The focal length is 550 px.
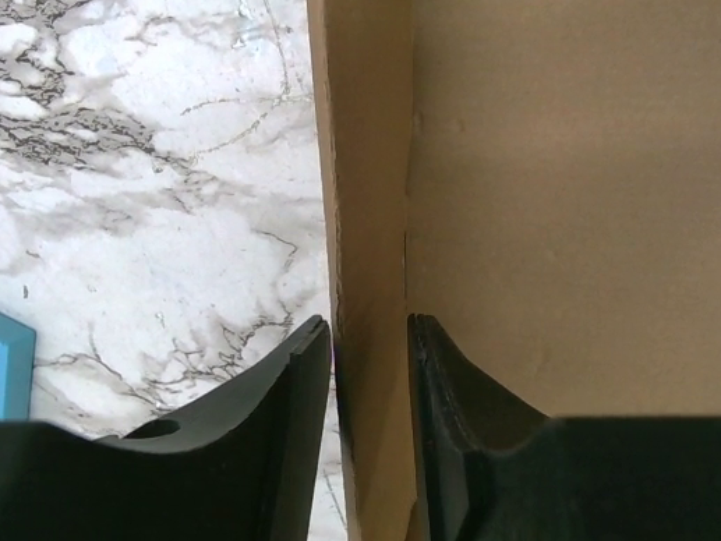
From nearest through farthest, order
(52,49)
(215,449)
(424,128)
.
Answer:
(215,449) < (424,128) < (52,49)

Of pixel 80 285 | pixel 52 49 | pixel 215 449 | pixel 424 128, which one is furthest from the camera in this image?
pixel 80 285

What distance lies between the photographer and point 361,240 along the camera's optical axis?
133mm

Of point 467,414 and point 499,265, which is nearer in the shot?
point 467,414

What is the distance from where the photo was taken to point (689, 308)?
16.0 cm

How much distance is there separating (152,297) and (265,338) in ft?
0.159

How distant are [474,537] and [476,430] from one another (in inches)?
0.61

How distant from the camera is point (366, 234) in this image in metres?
0.135

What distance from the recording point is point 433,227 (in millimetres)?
171

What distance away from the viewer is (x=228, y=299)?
20.7 centimetres

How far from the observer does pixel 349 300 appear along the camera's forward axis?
129 millimetres

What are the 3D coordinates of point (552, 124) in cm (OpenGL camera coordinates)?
(5.5, 4.1, -15.1)

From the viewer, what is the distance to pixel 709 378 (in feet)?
0.546

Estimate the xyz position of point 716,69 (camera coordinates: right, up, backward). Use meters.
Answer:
(0.093, 0.053, -0.135)

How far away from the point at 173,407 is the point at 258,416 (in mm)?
173

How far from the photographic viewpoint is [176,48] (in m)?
0.177

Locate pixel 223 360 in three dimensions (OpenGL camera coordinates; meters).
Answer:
(-0.053, -0.035, -0.219)

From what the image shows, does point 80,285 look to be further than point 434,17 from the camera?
Yes

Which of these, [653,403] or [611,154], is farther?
[653,403]

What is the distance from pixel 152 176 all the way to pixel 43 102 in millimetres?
48

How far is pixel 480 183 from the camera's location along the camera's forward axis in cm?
16.2

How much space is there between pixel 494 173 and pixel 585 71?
0.037m

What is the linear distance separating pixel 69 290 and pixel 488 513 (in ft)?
0.728
